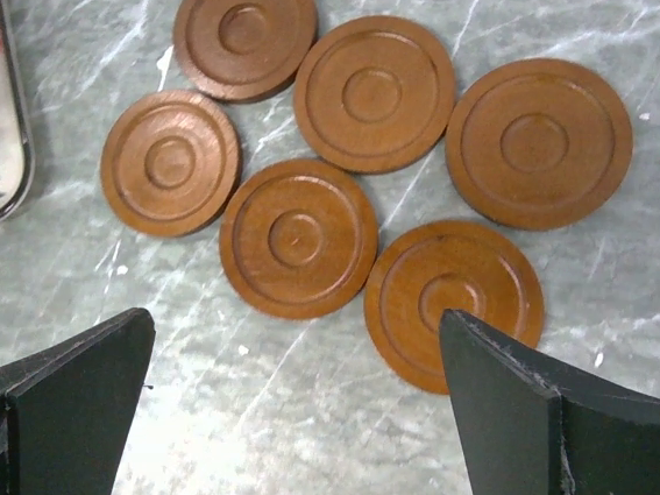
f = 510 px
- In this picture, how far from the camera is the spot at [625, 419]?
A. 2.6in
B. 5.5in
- A
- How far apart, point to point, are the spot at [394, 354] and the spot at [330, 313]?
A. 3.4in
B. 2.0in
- B
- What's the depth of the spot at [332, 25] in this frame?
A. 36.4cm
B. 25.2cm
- A
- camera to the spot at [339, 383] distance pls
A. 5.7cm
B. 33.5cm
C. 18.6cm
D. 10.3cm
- B
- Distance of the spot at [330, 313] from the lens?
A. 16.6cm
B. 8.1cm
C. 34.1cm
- C
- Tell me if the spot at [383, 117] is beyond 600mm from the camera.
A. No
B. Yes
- A
